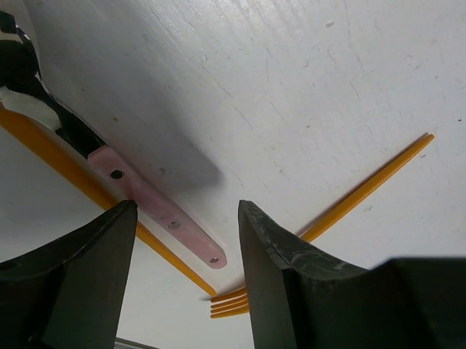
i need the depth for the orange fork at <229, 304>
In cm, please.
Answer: 24.0 centimeters
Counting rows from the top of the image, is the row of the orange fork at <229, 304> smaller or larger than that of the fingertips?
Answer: larger
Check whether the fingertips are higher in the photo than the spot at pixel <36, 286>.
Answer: yes
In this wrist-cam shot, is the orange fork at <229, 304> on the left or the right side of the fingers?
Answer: right
